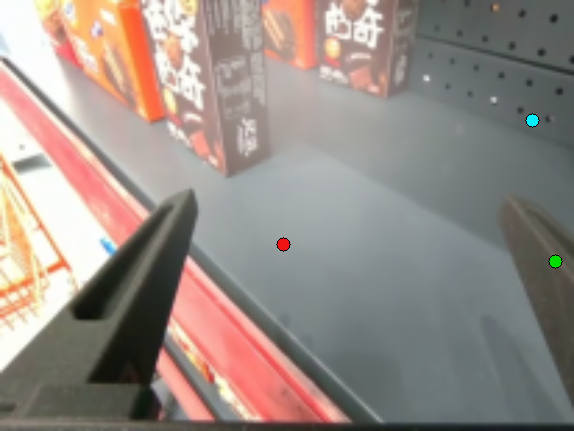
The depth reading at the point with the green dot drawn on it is 9 cm.
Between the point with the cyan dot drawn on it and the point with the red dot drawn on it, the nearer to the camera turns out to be the point with the red dot drawn on it.
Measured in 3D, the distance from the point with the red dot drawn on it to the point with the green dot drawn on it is 19 cm.
